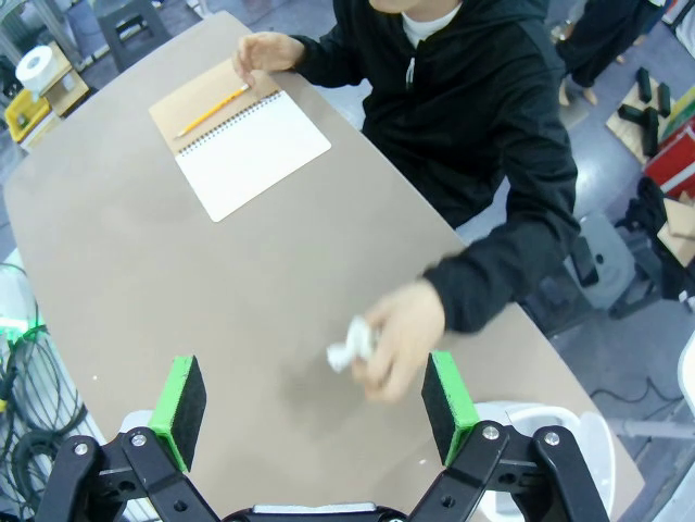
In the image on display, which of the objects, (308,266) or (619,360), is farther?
(619,360)

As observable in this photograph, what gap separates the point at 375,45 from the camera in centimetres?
56.5

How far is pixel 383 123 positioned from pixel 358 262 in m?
0.334

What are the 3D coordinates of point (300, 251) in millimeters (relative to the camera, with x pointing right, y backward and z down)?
(-66, -538, -25)

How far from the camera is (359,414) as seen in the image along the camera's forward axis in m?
0.484

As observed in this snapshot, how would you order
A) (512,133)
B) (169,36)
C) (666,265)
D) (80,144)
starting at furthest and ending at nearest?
1. (169,36)
2. (666,265)
3. (80,144)
4. (512,133)

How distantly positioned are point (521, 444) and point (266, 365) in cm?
44.1

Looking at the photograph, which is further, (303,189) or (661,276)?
(661,276)

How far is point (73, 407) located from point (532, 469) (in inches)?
31.72

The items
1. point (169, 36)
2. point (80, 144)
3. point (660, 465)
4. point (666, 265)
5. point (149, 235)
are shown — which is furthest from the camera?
point (169, 36)

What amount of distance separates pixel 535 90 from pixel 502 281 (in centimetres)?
25.7

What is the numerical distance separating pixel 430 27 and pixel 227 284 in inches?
18.17

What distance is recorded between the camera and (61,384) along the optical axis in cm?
61.2

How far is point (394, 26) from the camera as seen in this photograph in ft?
1.673

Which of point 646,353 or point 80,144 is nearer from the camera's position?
point 80,144

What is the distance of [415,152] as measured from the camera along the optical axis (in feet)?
2.353

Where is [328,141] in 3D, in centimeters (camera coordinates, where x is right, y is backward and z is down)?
(-3.1, -58.3, -19.6)

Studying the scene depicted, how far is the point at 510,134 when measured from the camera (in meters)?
0.486

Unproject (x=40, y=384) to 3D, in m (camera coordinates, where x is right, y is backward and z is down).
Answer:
(-0.634, -0.610, 0.234)

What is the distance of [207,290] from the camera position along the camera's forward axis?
1.717 feet

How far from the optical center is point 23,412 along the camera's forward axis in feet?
1.917

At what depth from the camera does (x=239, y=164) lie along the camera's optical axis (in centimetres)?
57.1

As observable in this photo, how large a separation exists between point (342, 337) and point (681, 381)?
600mm
